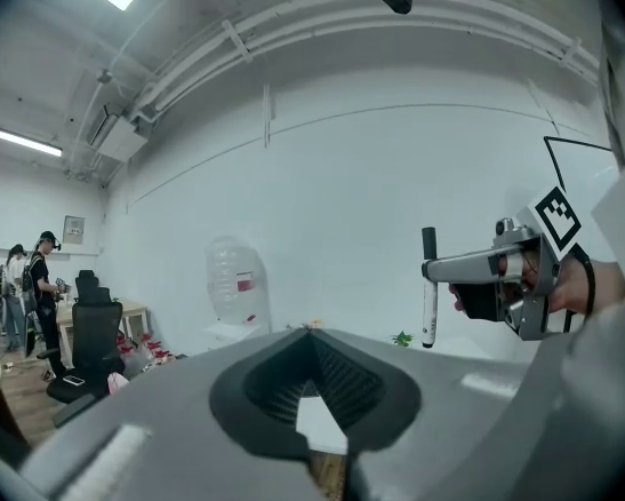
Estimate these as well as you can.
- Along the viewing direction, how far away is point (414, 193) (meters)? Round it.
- About 0.83 meters.
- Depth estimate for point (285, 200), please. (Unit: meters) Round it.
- The depth is 1.03 meters.
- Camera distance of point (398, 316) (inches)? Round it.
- Somewhere near 33 inches.
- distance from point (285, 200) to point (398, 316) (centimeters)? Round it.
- ~92 centimeters
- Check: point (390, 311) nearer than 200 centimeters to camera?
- yes
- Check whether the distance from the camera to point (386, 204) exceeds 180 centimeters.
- no
